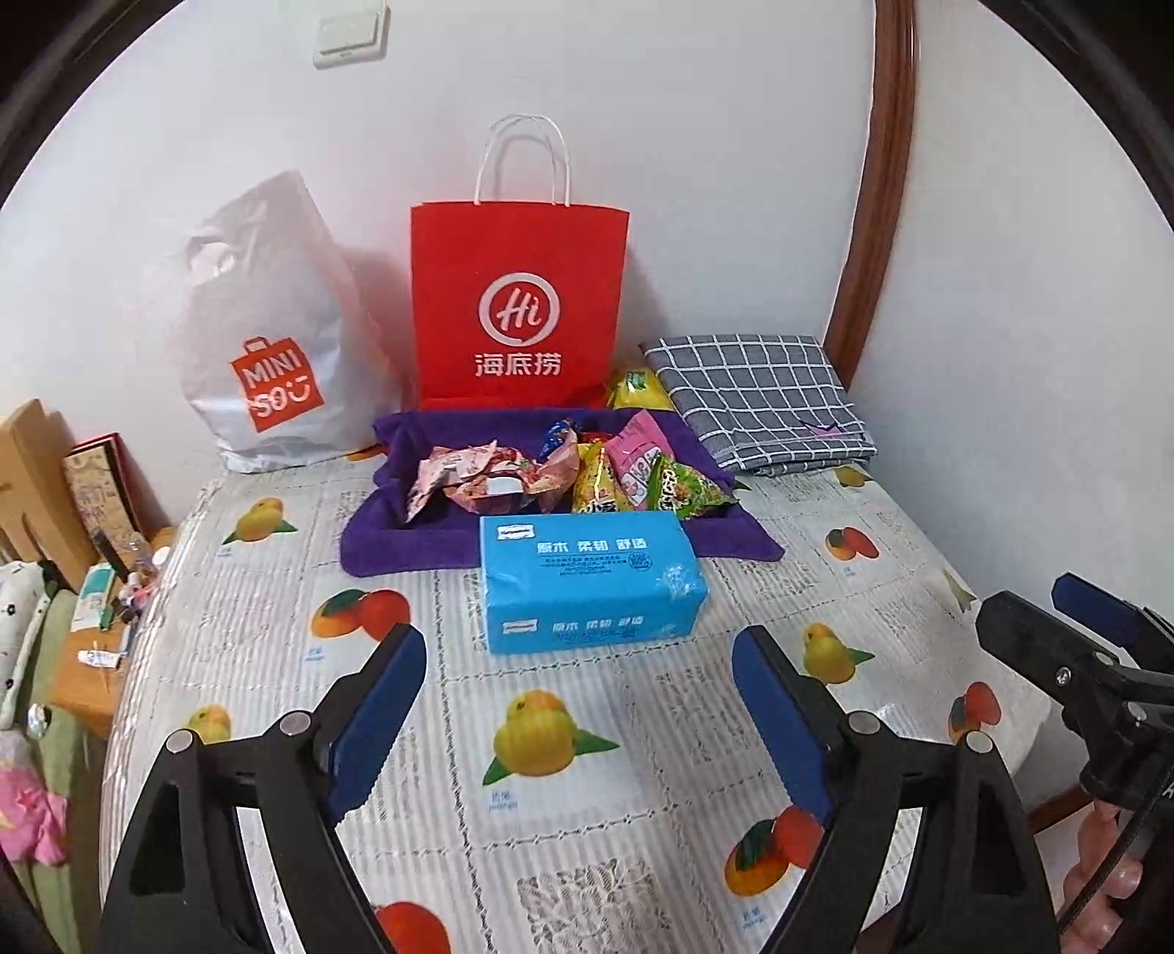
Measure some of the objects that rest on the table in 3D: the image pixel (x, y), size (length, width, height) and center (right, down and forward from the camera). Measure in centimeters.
1. blue tissue pack: [551, 582]; [15.0, 8.2, 6.0]; [0.1, 7.9, 32.4] cm

